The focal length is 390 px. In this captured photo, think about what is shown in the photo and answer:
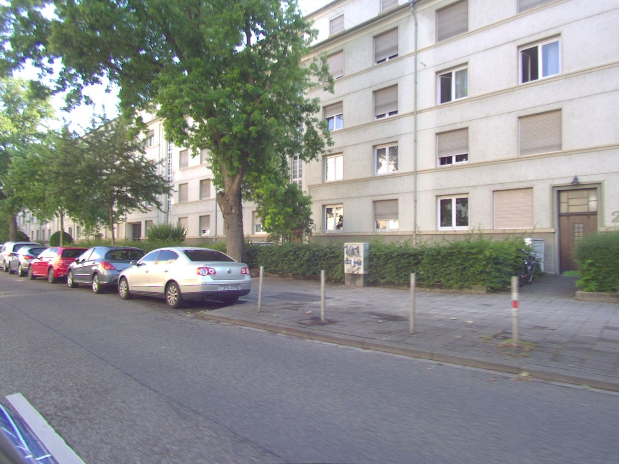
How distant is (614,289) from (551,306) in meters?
1.81

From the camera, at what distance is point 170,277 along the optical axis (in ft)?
29.8

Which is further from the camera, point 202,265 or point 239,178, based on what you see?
point 239,178

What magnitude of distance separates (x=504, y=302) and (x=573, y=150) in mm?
9589

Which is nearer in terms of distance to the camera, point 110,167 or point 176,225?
point 110,167

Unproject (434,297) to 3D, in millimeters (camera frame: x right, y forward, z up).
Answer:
(3119, 9543, -1598)

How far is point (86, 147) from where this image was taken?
83.4ft

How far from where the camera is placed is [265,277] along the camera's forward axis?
7.84 metres

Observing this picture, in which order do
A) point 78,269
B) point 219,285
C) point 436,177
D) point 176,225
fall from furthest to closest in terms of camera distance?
point 176,225 → point 436,177 → point 78,269 → point 219,285

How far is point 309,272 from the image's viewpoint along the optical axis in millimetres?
14213

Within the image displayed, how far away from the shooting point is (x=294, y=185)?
16.6 meters

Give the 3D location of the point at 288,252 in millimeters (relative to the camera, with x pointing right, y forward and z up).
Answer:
(-797, 14847, -759)

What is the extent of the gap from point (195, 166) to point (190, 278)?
26.8 meters

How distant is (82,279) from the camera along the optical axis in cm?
1300

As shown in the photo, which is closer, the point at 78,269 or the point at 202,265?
the point at 202,265

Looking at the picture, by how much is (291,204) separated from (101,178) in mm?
14124

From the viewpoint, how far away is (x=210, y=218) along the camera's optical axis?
31944 mm

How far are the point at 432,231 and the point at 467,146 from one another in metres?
4.19

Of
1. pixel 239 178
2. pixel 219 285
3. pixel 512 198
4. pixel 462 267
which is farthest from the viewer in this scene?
pixel 512 198

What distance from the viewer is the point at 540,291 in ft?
33.3

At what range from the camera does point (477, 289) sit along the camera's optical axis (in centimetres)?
1004

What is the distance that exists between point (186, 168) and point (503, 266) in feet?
100

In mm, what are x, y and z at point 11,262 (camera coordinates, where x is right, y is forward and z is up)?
(-15428, 20336, -1543)
